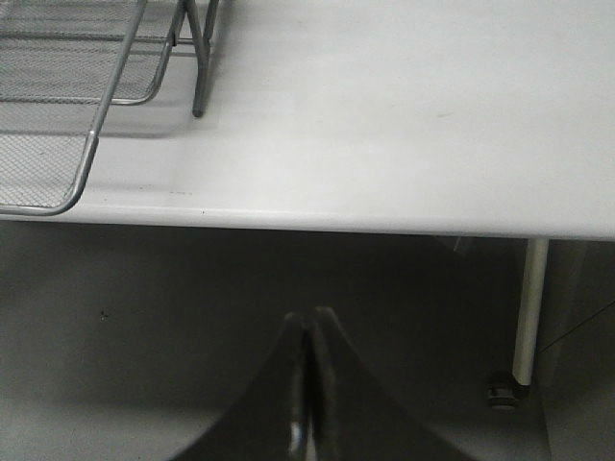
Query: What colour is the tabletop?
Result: The tabletop is white.
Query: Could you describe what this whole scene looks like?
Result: A plain white tabletop fills the upper part of the view, with a grey metal wire mesh rack on its left side. Below the table's edge is a dark grey floor, with a pale upright leg at the right. A dark, blurry gripper pokes in from the bottom of the picture.
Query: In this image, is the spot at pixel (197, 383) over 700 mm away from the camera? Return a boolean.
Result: True
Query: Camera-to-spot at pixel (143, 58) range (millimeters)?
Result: 500 mm.
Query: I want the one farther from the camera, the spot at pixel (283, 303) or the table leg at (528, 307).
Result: The spot at pixel (283, 303).
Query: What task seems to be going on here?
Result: No clear task is visible, as the gripper isn't holding anything that can be made out and is just in front of a table with a wire rack on it.
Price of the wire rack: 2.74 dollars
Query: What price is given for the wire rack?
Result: 2.74 dollars
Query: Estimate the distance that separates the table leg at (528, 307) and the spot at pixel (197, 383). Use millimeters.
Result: 720 mm.
